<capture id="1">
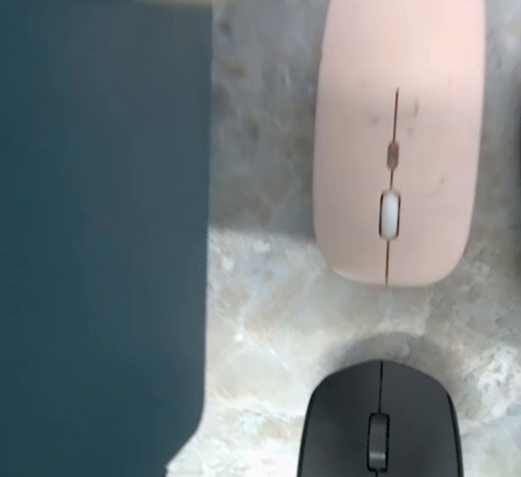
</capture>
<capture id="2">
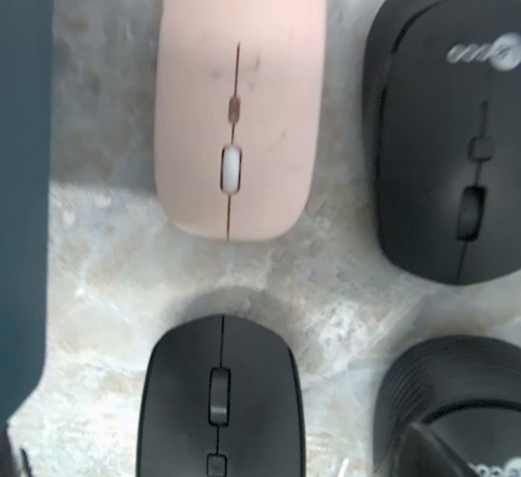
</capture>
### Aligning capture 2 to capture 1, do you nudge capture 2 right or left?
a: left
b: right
b

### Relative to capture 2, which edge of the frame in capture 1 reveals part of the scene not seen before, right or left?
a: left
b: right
a

